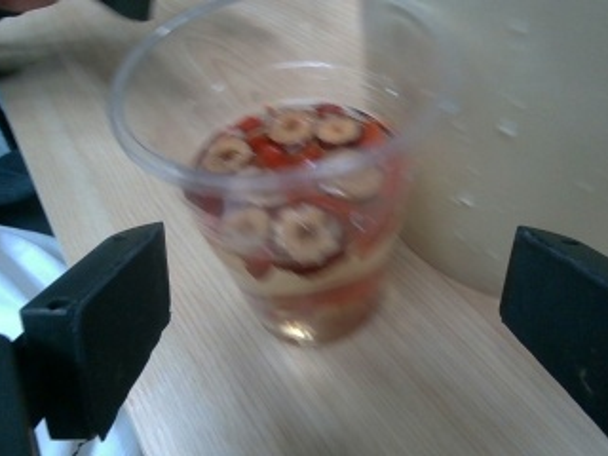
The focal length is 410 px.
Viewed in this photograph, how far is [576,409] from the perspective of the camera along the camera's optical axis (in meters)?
0.126

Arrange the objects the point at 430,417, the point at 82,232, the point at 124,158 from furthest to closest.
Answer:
the point at 124,158
the point at 82,232
the point at 430,417

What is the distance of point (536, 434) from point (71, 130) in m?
0.261

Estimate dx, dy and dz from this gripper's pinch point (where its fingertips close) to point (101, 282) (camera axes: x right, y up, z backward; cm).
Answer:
(-3.9, -0.3, 4.5)

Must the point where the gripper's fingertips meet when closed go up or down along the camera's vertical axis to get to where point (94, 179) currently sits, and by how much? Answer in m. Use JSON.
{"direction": "up", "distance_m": 0.031}

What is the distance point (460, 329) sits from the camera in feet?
0.473

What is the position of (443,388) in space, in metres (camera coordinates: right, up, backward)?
(0.045, -0.051, -0.133)

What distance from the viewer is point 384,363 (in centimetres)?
14.0

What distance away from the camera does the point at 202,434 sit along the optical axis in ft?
0.431

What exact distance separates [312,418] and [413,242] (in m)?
0.074

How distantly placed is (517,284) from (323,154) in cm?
5.7

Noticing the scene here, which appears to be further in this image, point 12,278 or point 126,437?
point 12,278

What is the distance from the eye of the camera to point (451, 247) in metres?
0.147

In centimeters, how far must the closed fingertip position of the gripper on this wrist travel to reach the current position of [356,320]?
4.1

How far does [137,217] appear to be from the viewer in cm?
18.9

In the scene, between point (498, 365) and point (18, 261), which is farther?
point (18, 261)

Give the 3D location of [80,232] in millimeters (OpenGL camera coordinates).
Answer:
(-103, -2, -187)

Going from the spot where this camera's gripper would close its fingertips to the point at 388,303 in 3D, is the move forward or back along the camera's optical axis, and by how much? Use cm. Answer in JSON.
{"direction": "forward", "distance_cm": 4.0}

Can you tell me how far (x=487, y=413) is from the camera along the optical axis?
12.8 cm

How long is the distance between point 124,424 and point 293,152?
10.5 cm

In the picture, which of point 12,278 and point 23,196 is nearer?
point 12,278

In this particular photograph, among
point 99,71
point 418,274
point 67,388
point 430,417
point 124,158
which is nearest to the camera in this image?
point 67,388

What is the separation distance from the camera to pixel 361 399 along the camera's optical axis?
0.133 m

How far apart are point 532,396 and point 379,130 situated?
95 mm

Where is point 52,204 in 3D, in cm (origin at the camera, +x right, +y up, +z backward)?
(-12.5, 1.2, -20.1)

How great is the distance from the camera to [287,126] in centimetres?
11.8

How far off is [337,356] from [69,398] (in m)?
0.094
